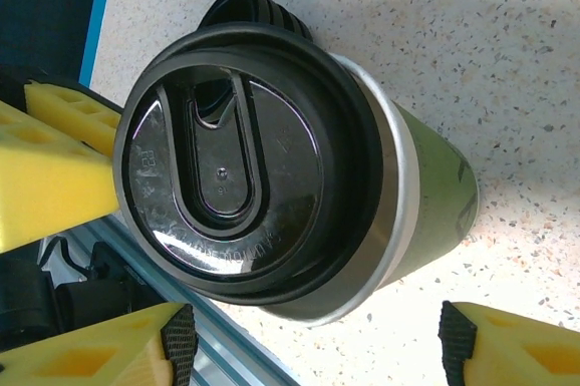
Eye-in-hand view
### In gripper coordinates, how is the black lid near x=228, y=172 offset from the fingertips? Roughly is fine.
left 26 mm, then up 21 mm, then forward 37 mm

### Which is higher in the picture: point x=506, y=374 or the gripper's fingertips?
the gripper's fingertips

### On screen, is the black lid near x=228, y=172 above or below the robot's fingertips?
above

